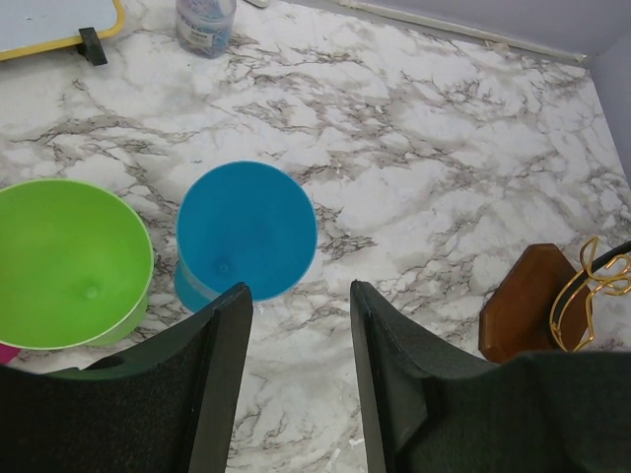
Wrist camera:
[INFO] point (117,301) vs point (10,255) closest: point (10,255)
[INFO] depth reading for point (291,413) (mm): 363
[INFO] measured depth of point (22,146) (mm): 334
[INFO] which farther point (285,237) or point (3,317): point (285,237)
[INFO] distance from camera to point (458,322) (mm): 465
